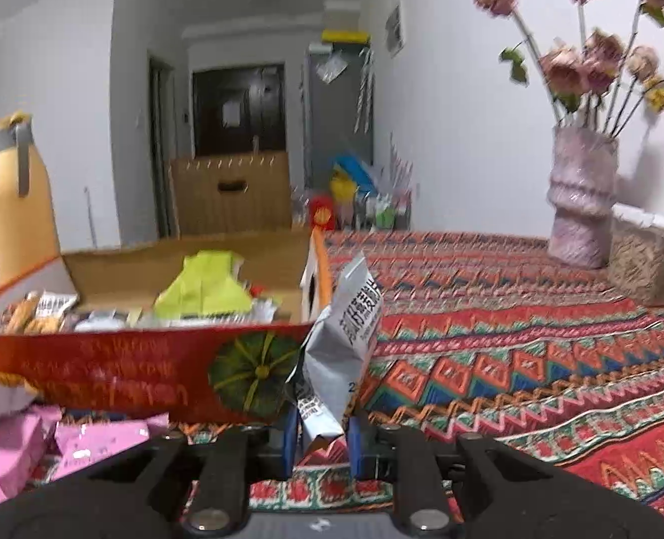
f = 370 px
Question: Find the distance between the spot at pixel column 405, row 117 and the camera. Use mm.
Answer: 2019 mm

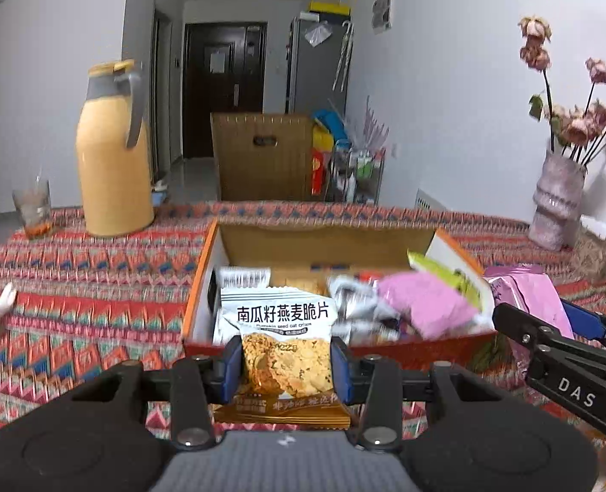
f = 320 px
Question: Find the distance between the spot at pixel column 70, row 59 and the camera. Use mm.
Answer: 1834 mm

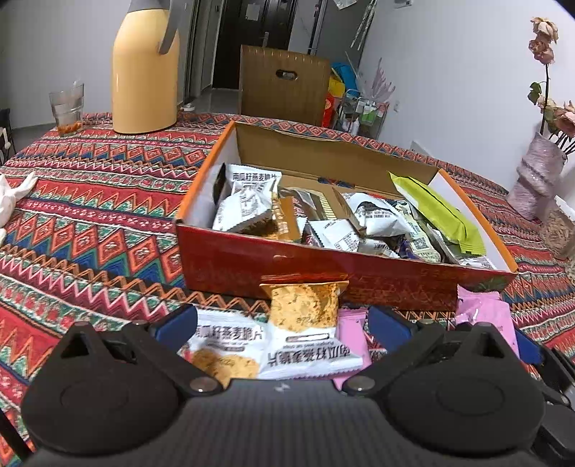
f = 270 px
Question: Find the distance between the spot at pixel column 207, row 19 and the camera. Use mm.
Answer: 2762 mm

